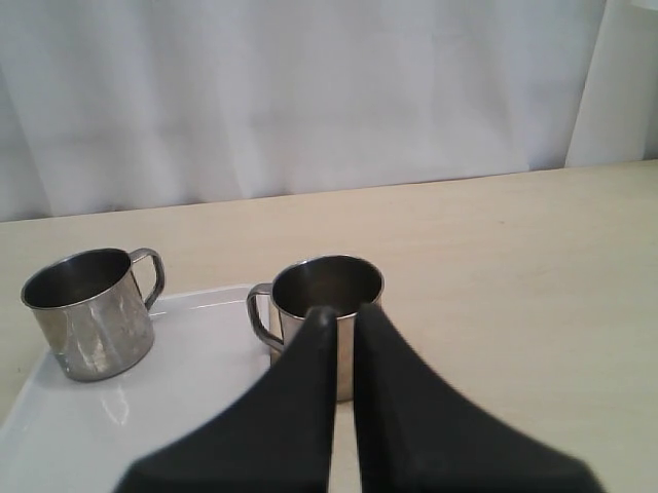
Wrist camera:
### Before I pick it up, is the steel mug @ x=87, y=305 wider than 0.2 m?
No.

### What's the depth of the steel mug @ x=87, y=305 in this frame? In m, please.
0.396 m.

